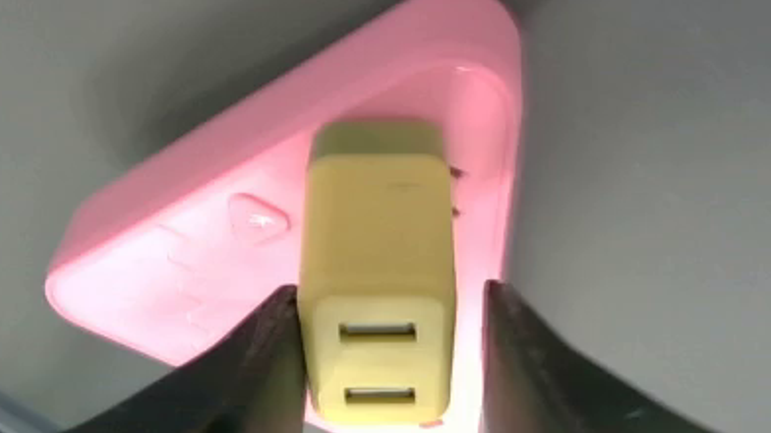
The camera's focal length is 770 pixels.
At full length, the yellow charger block near x=376, y=300 measures close to 56 mm.
Of the two, the pink triangular socket strip near x=172, y=250 and the yellow charger block near x=376, y=300, the one nearest the camera is the yellow charger block.
Edge to edge, the yellow charger block near x=376, y=300 spans 25 mm.
